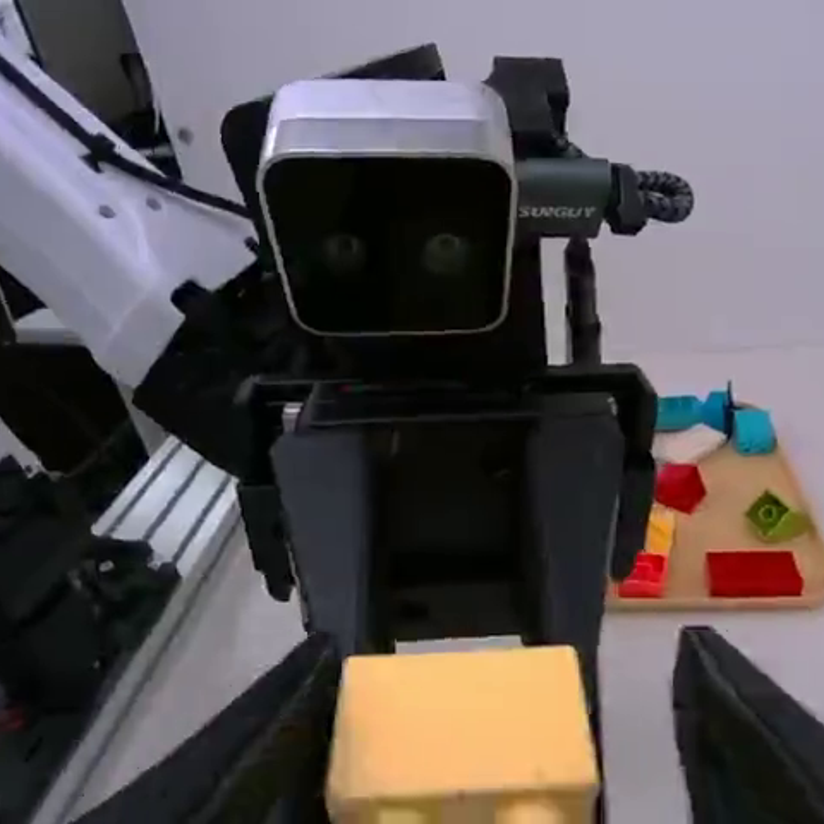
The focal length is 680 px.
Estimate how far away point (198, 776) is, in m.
0.06
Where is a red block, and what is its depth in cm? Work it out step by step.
Position in the image: (749, 574)
Endpoints: (708, 574), (800, 574)
Apparent size = 800 - 708 = 92 px
Real size ≈ 6.6 cm
Depth = focal length × real size / apparent size = 680 × 6.6 / 92 = 48.8 cm
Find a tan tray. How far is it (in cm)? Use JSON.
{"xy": [737, 479], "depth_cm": 61.1}
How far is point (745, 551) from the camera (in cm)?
50.6
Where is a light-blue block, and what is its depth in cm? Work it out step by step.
Position in the image: (756, 438)
Endpoints: (754, 409), (754, 454)
Apparent size = 454 - 409 = 45 px
Real size ≈ 4.3 cm
Depth = focal length × real size / apparent size = 680 × 4.3 / 45 = 65.0 cm
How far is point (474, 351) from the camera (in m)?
0.16
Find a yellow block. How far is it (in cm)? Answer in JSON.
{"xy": [447, 737], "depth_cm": 8.0}
